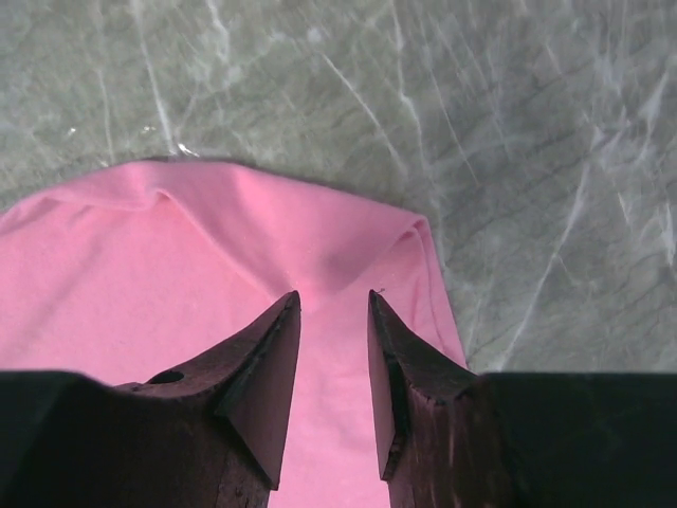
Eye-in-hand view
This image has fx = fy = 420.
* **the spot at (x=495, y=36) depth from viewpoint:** 16.2 centimeters
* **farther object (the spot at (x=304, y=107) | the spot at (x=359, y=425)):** The spot at (x=359, y=425)
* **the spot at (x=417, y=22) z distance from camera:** 15.7 centimeters
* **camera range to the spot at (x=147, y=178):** 15.9 centimeters
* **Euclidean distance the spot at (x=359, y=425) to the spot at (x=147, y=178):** 15.2 centimeters
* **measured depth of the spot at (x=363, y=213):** 17.3 centimeters
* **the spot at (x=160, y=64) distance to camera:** 15.3 centimeters
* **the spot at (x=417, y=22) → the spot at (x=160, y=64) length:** 9.8 centimeters
